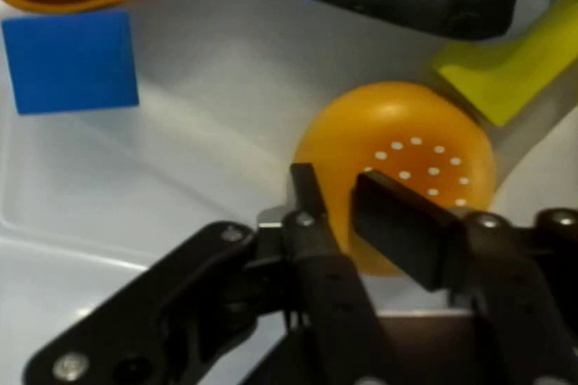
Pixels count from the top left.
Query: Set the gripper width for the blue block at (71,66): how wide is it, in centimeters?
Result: I'd put it at 3.8 centimeters.
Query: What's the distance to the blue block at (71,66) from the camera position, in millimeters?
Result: Looks like 156 millimeters.
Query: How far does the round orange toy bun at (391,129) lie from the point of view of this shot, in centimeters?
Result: 15.8 centimeters, roughly.
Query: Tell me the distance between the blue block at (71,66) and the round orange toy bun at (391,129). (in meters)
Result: roughly 0.100 meters
